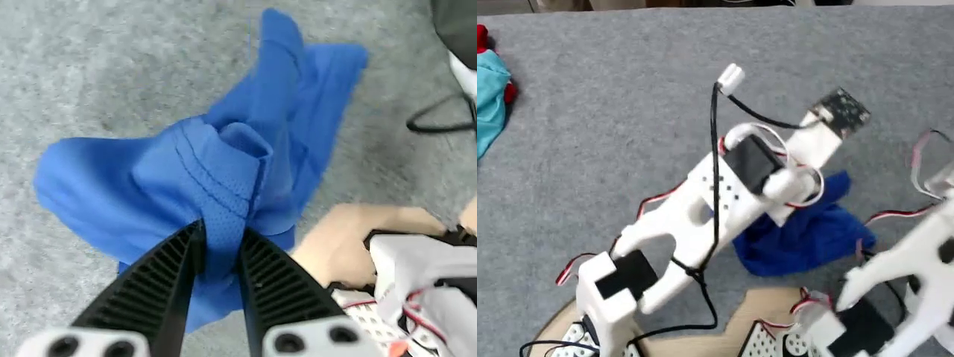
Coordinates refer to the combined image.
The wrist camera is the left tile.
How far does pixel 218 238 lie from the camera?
12.6 centimetres

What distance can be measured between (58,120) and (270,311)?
0.26 meters

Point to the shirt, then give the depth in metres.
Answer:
(224, 171), 0.126 metres

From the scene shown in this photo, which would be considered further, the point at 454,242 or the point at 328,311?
the point at 454,242

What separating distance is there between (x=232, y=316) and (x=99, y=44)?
0.802 feet

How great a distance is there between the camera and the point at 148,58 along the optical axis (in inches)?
10.69

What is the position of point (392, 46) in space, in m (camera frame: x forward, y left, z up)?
(0.260, -0.125, 0.099)

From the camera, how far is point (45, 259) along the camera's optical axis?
0.933ft

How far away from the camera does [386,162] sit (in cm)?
26.4

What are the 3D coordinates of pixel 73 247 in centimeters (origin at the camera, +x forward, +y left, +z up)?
(28.2, 13.0, -5.9)

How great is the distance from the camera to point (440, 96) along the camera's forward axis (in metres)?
0.26

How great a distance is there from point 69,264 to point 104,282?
0.03m

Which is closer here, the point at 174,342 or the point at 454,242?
the point at 174,342

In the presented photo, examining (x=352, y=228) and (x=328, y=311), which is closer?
(x=328, y=311)

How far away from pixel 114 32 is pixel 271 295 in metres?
0.26

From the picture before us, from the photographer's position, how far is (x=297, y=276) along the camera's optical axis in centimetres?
9.9

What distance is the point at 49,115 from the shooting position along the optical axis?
10.94 inches

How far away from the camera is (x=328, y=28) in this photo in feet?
0.87
